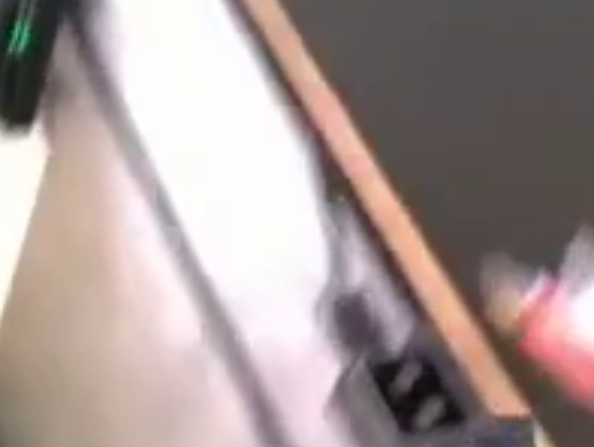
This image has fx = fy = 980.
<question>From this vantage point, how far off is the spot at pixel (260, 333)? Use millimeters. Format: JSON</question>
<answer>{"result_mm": 2258}</answer>
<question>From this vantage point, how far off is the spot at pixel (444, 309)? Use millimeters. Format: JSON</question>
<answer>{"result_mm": 415}</answer>
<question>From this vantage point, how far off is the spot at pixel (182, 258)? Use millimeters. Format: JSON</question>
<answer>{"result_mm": 2560}</answer>
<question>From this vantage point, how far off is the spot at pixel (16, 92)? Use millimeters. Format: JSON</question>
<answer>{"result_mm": 785}</answer>
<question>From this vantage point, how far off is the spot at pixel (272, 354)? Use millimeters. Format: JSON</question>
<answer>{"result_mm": 2226}</answer>
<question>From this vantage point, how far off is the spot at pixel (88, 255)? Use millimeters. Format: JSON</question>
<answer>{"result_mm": 3065}</answer>
